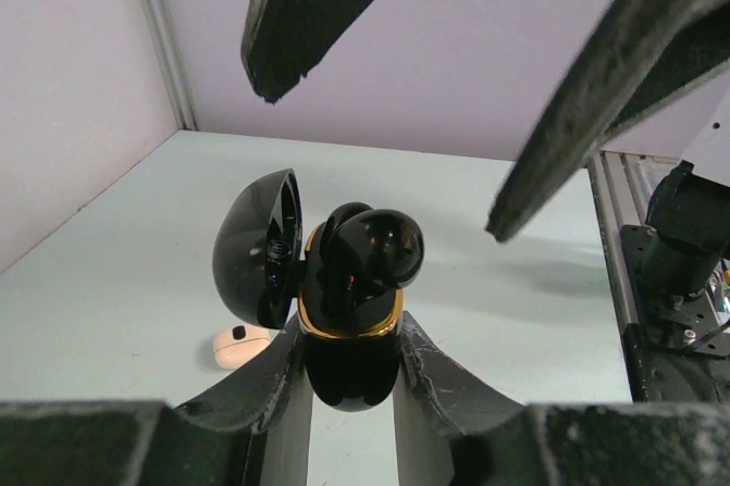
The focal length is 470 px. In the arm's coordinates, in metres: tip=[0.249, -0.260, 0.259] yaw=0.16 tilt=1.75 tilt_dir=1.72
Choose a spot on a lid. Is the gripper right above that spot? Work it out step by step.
Lid: pixel (258, 241)
Where the gripper would land: (357, 321)
Gap right in the image ≈ -0.017 m
Gap up in the image ≈ -0.028 m, after correcting for the viewing angle (in raw pixels, the point is above the landing spot)
Image right, in the arm's axes = (cos(yaw), sin(yaw)) = (cos(0.16), sin(0.16)) = (0.987, 0.159)
Image up, in the arm's axes = (-sin(yaw), cos(yaw)) = (-0.159, 0.987)
Move = gap right × image right + gap up × image up = -0.017 × (0.987, 0.159) + (-0.028) × (-0.159, 0.987) = (-0.012, -0.030) m
Target = tip + move = (0.249, -0.260) + (-0.012, -0.030) = (0.237, -0.290) m
Distance to move = √((-0.012)² + (-0.030)²) = 0.032 m
Lined up (within 0.02 m)? 0.032 ≥ 0.02, so no
